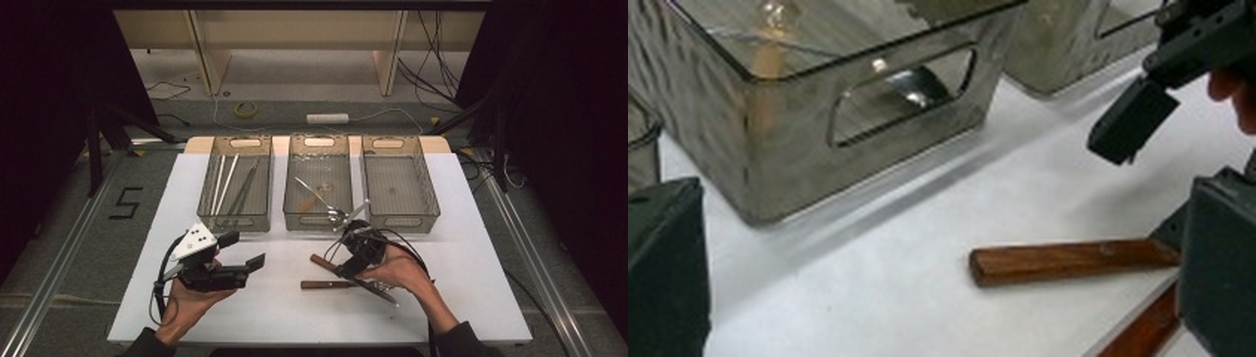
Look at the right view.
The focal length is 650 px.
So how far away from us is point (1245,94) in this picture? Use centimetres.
29.5 cm

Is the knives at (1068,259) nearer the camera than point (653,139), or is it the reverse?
Point (653,139)

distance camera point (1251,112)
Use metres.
0.296 m

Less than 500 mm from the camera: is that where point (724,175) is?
Yes

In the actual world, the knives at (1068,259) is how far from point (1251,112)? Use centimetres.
10.5 cm

